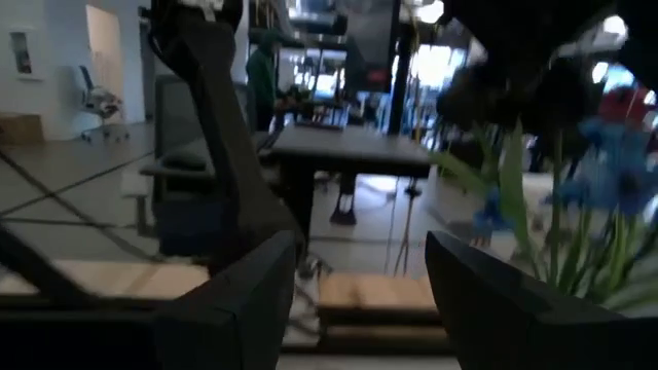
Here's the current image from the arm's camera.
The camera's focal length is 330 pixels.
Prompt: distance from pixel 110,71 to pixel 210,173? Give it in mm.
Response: Roughly 5189 millimetres.

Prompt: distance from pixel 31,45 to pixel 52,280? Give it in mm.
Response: Roughly 5436 millimetres.

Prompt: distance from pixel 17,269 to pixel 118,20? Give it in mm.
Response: Roughly 5807 millimetres.

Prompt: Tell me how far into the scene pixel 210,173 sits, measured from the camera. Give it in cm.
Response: It's roughly 83.0 centimetres from the lens.

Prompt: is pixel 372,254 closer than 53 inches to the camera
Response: no

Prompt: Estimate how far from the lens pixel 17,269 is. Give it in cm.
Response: 32.6 centimetres from the camera.

